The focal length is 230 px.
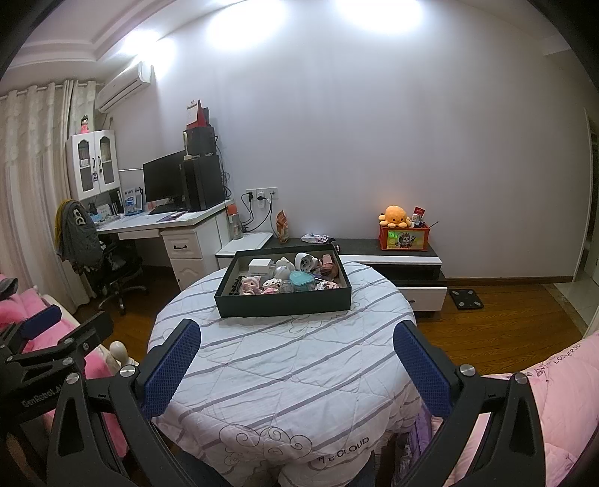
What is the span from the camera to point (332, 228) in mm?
1672

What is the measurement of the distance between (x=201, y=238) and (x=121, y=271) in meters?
1.013

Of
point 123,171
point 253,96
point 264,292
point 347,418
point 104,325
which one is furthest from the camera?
point 123,171

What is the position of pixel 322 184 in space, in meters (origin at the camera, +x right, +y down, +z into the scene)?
(0.188, -0.505, 1.557)

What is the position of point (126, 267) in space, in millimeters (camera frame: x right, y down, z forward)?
(-1515, 94, 1669)

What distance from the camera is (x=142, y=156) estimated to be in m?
1.761

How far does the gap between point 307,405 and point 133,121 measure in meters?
2.674

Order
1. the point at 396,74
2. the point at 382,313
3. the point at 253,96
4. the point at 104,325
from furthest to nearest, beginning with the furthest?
the point at 253,96 → the point at 396,74 → the point at 382,313 → the point at 104,325

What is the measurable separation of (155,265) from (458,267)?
299.0cm

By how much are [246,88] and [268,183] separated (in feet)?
2.549

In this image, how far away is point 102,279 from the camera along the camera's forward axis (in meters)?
1.479

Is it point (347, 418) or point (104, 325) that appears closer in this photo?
point (104, 325)

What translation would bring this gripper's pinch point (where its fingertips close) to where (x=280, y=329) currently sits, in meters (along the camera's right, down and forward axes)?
(-0.029, 0.103, 0.298)

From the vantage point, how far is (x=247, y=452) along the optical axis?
0.226m

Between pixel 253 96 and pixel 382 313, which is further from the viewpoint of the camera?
pixel 253 96

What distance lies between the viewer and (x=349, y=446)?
8.73 inches

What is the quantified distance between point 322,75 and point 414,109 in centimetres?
66.5

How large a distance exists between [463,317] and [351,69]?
1.873m

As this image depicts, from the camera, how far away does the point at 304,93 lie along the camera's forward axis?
1.305 m

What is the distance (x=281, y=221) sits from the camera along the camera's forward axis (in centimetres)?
162.2

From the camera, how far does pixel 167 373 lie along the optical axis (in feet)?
0.254

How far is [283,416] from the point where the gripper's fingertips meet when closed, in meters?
0.219

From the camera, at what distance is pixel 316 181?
61.32 inches

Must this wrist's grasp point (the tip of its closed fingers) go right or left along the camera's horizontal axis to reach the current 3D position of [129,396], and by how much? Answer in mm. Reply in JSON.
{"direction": "left", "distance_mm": 57}

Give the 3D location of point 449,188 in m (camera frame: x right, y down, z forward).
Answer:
(1.111, -0.494, 1.342)

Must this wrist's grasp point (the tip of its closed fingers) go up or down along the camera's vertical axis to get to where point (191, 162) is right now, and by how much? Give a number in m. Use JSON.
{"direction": "up", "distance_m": 0.660}

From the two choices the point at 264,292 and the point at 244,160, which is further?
the point at 244,160
